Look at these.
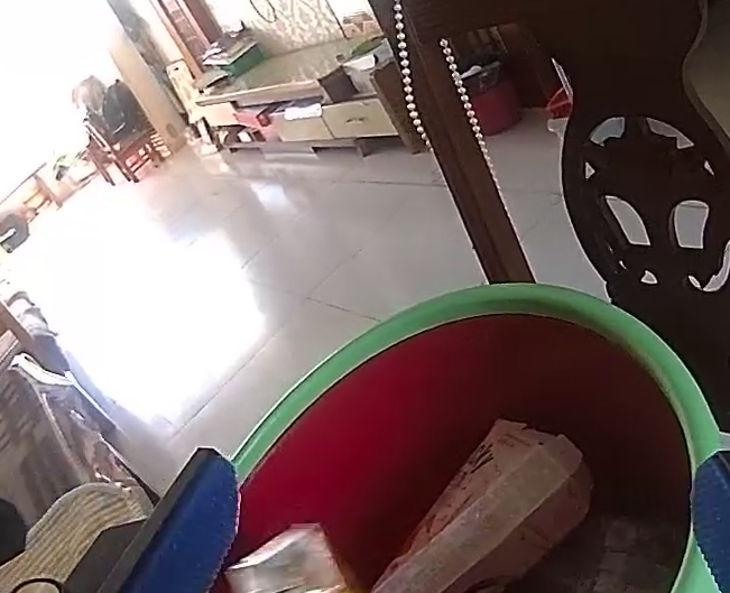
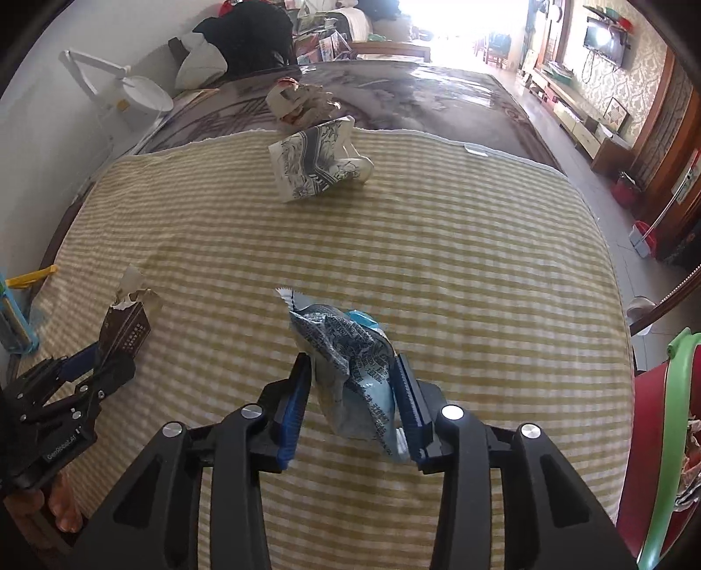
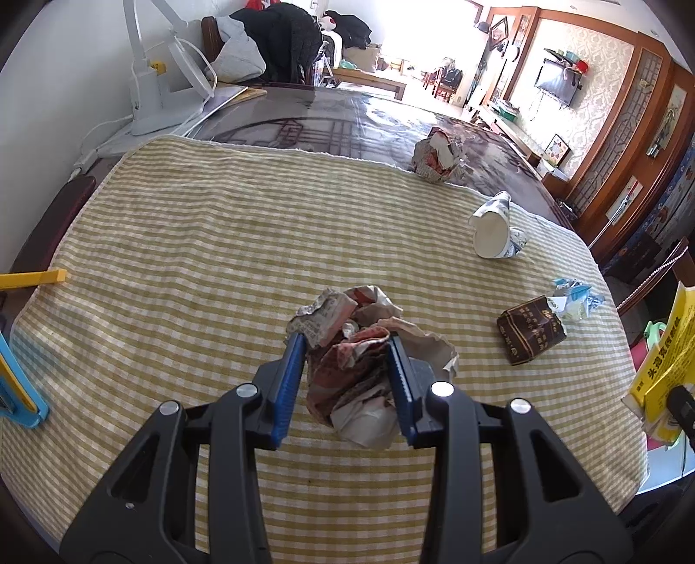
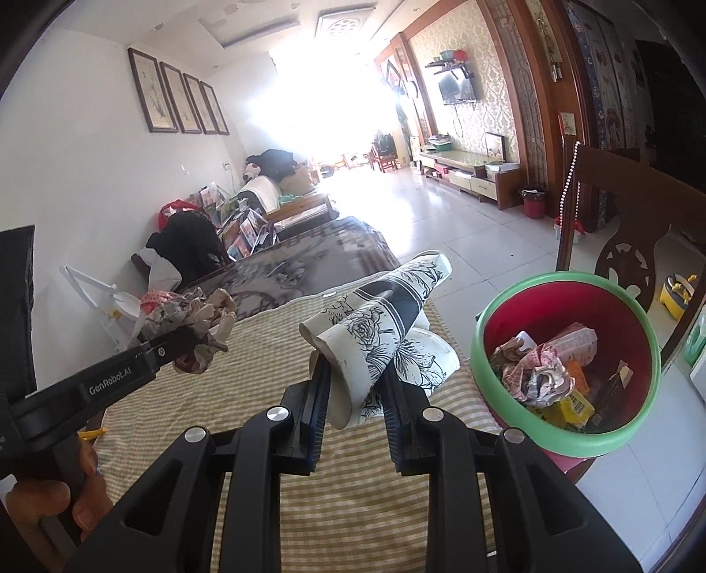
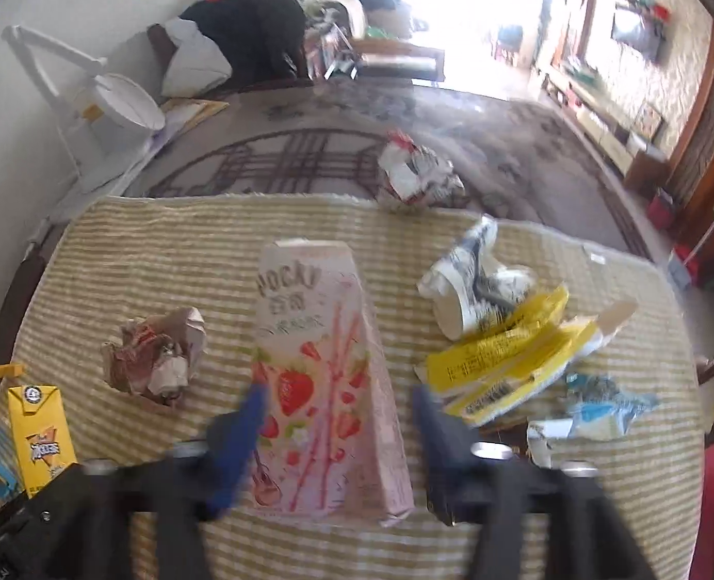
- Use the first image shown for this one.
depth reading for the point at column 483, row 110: 2.39 m
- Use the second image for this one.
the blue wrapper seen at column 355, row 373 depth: 0.10 m
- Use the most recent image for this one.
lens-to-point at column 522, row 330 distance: 0.17 m
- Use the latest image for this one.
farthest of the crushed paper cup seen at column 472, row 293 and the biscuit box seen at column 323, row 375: The crushed paper cup
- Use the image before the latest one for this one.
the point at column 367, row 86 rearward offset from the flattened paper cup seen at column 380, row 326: 4.04 m
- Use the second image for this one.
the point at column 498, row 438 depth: 0.07 m
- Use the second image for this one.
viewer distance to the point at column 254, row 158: 0.26 m
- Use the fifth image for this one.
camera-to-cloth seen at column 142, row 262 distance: 0.25 m
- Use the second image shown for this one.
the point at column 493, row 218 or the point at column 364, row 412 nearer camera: The point at column 364, row 412
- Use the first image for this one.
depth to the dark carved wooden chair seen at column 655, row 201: 0.49 m
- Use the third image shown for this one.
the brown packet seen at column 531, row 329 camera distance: 0.18 m
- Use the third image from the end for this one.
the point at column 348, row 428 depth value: 0.09 m
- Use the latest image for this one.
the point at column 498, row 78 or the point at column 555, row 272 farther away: The point at column 498, row 78
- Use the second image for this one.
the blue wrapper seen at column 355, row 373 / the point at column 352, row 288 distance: 0.08 m
